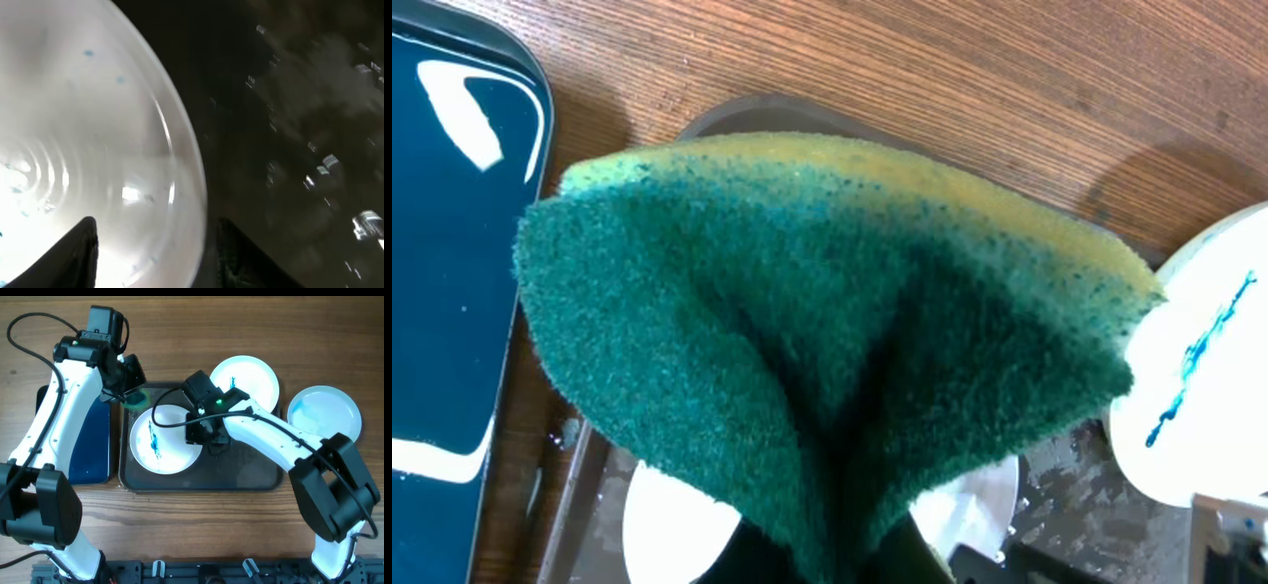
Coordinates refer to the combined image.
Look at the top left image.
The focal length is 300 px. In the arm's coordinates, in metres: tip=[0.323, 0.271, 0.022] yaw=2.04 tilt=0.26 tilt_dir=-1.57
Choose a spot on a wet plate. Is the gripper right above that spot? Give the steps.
Wet plate: at (40, 122)
Spot straight below the gripper: (172, 187)
Error right in the image ≈ -0.057 m
Error up in the image ≈ 0.023 m
Image right, in the arm's axes = (cos(yaw), sin(yaw)) = (cos(2.04), sin(2.04)) = (-0.452, 0.892)
Image up, in the arm's axes = (-sin(yaw), cos(yaw)) = (-0.892, -0.452)
Move = error right * image right + error up * image up = -0.057 * (-0.452, 0.892) + 0.023 * (-0.892, -0.452) = (0.005, -0.061) m
New position = tip + move = (0.323, 0.271) + (0.005, -0.061) = (0.328, 0.210) m
Length of the move = sqrt(0.005^2 + (-0.061)^2) = 0.061 m
Lined up (within 0.02 m)? 0.061 >= 0.02, so no
